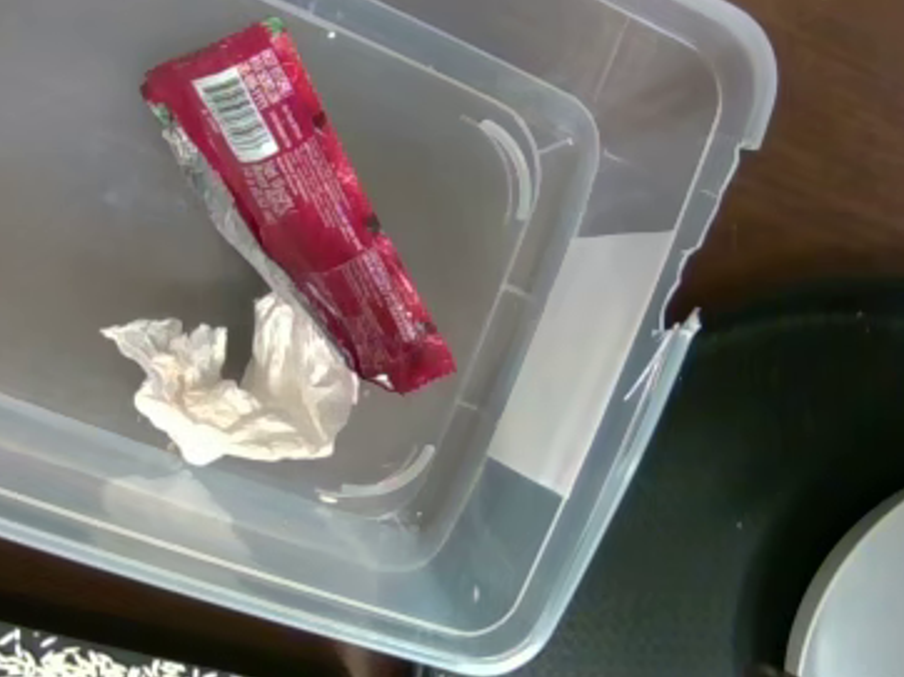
Swinging the camera to the right, is the white tissue lost from view later or earlier than the middle of the current shot? Format: JSON Answer: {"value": "earlier"}
If the robot grabbed at the view's centre and missed the white tissue, on which side of the white tissue did that attempt land, right or left? Format: JSON Answer: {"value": "right"}
If this photo were printed as a transparency, would the red wrapper appear on the right or left when viewed face-up? Format: JSON Answer: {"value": "left"}
Which side edge, right or left, could the red wrapper reach with the shorter sideways trip? Format: JSON Answer: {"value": "left"}
Sweeping upward from the bottom border of the picture, would the white tissue be reached before the red wrapper? Format: JSON Answer: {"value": "yes"}
If each object's y is its pixel distance from the top edge of the image, which is farther from zero, the red wrapper or the white tissue? Format: JSON Answer: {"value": "the white tissue"}
